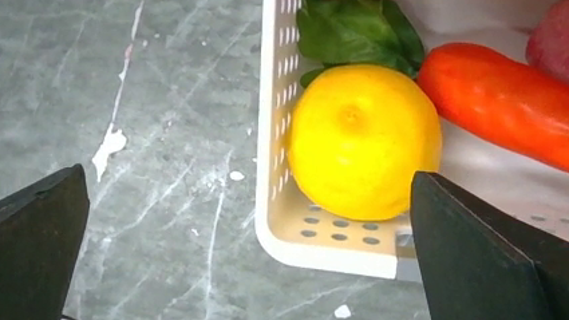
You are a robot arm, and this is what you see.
1. What's the lateral misalignment of the white perforated basket at (277, 58) relative to the jaws?
right: 0.3 inches
2. Is the lemon at (362, 141) leftwards compared to the claw?
no
3. how far do I still have to push forward to be even with the white perforated basket at (277, 58)
4.2 inches
4. Tell me how far into the scene the lemon at (362, 141) sits, measured from the camera.
10.1 inches
